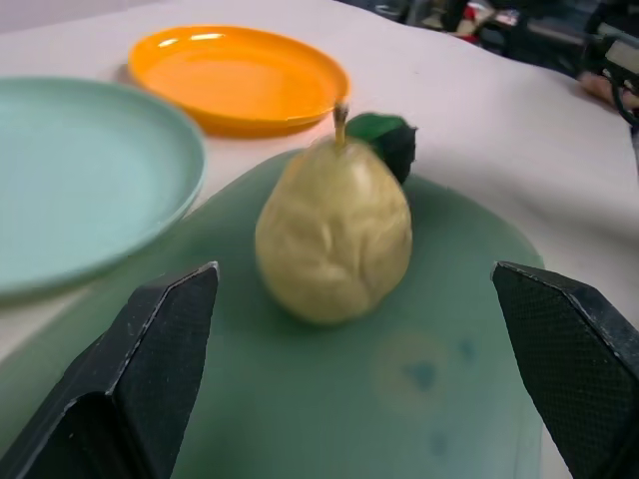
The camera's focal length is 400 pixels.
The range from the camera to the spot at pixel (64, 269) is 0.184 m.
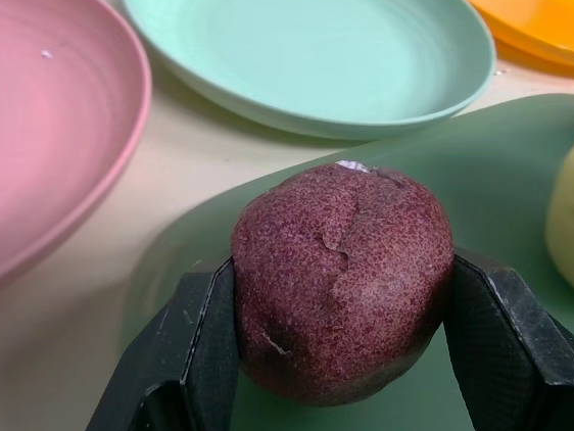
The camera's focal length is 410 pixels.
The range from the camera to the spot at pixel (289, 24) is 0.241 m.
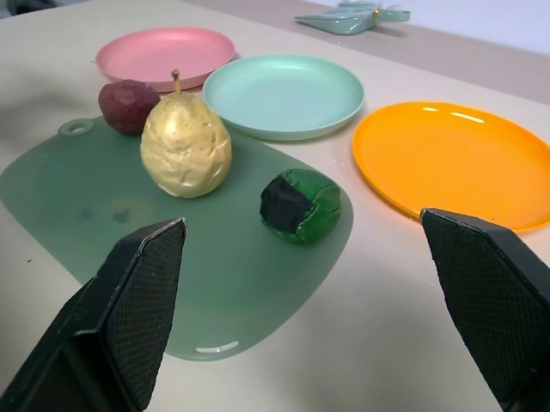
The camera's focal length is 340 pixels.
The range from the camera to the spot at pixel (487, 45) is 0.583 m.
